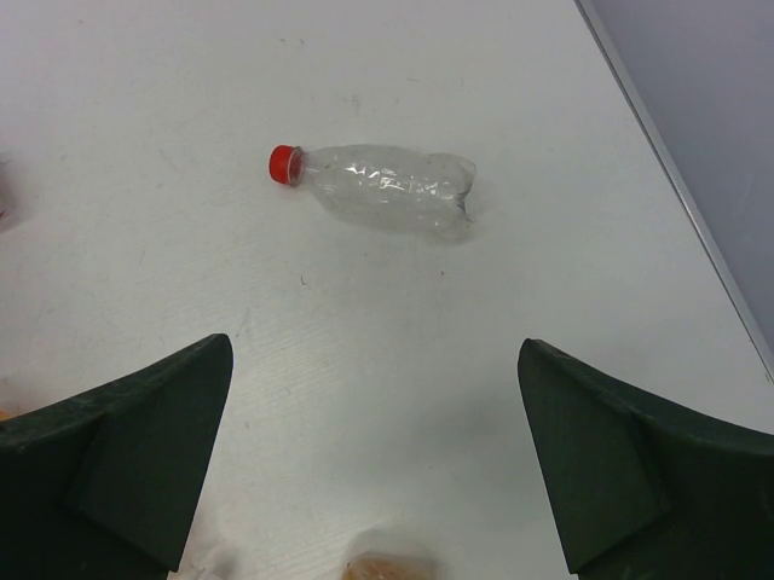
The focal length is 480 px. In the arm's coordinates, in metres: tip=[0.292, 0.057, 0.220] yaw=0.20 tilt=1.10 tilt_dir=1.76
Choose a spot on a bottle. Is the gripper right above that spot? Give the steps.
Bottle: at (377, 186)
Where the gripper would land: (372, 378)
Error right in the image ≈ 0.003 m
Error up in the image ≈ 0.138 m
Image right, in the arm's axes = (cos(yaw), sin(yaw)) = (cos(0.20), sin(0.20)) = (0.980, 0.199)
Image up, in the arm's axes = (-sin(yaw), cos(yaw)) = (-0.199, 0.980)
Move = error right × image right + error up × image up = 0.003 × (0.980, 0.199) + 0.138 × (-0.199, 0.980) = (-0.025, 0.136) m
New position = tip + move = (0.292, 0.057) + (-0.025, 0.136) = (0.267, 0.193) m
Length of the move = √((-0.025)² + 0.136²) = 0.138 m
Lined up (within 0.02 m)? 0.138 ≥ 0.02, so no
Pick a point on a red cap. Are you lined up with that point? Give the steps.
Red cap: at (286, 157)
Where the gripper would land: (372, 378)
Error right in the image ≈ -0.068 m
Error up in the image ≈ 0.167 m
Image right, in the arm's axes = (cos(yaw), sin(yaw)) = (cos(0.20), sin(0.20)) = (0.980, 0.199)
Image up, in the arm's axes = (-sin(yaw), cos(yaw)) = (-0.199, 0.980)
Move = error right × image right + error up × image up = -0.068 × (0.980, 0.199) + 0.167 × (-0.199, 0.980) = (-0.100, 0.150) m
New position = tip + move = (0.292, 0.057) + (-0.100, 0.150) = (0.192, 0.207) m
Length of the move = √((-0.100)² + 0.150²) = 0.180 m
Lined up (within 0.02 m)? 0.180 ≥ 0.02, so no
